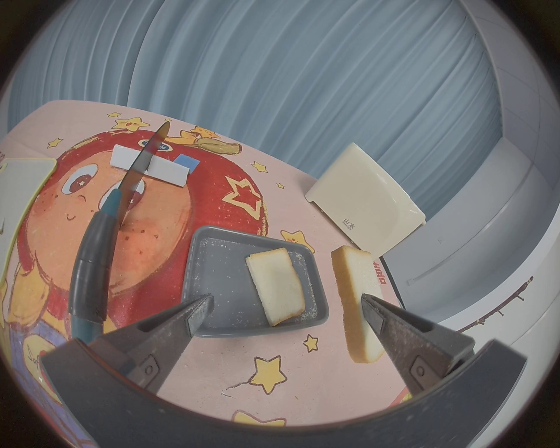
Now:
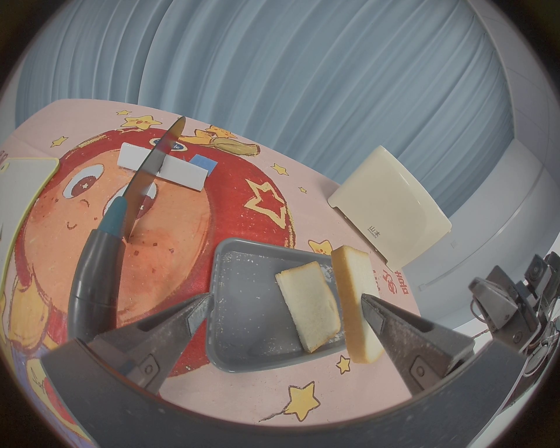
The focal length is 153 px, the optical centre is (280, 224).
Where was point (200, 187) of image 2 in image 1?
[183, 183]
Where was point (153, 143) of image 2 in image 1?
[142, 144]
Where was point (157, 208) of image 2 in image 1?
[145, 201]
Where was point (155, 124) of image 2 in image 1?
[143, 125]
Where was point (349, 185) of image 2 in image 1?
[324, 180]
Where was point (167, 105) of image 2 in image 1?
[156, 105]
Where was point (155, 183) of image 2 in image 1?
[143, 180]
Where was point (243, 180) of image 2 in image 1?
[223, 176]
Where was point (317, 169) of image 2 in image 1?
[303, 167]
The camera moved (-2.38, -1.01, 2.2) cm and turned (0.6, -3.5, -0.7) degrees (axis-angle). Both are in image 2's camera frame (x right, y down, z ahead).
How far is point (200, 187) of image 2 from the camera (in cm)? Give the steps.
In image 1: (183, 183)
Lens distortion: too large to triangulate
Estimated depth ~ 16.6 cm
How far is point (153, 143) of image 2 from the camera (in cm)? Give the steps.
In image 1: (142, 144)
Lens distortion: too large to triangulate
Estimated depth ~ 18.1 cm
